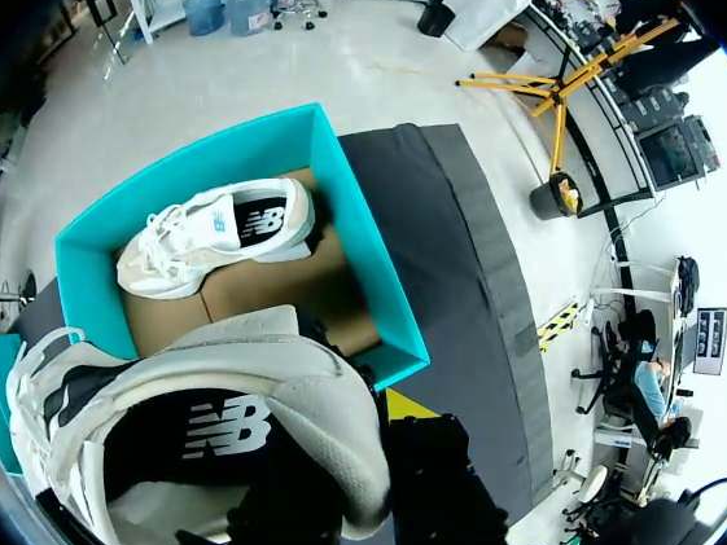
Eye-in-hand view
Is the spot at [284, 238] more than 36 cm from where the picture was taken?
Nope
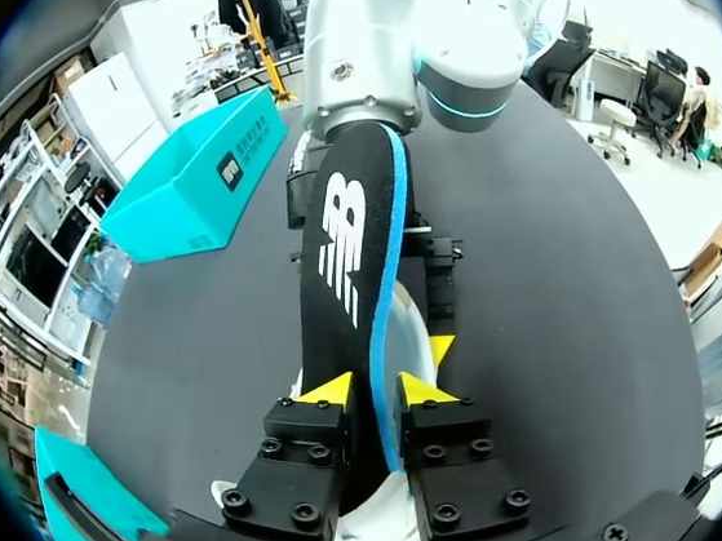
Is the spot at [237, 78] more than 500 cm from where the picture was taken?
Nope
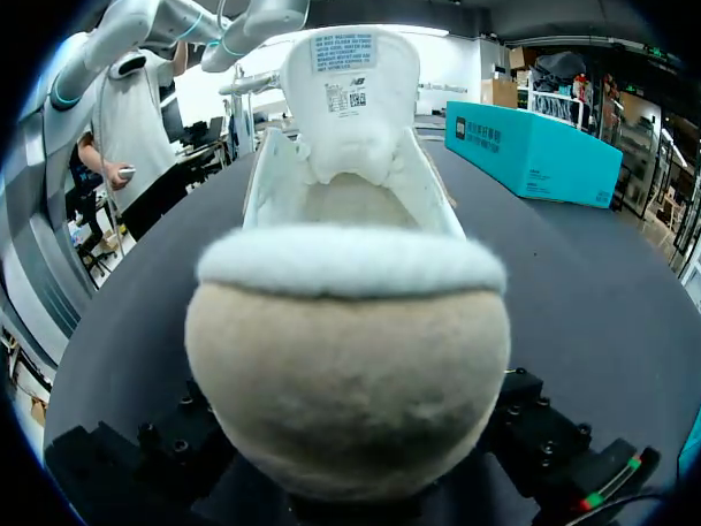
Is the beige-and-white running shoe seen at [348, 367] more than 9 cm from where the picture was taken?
Nope
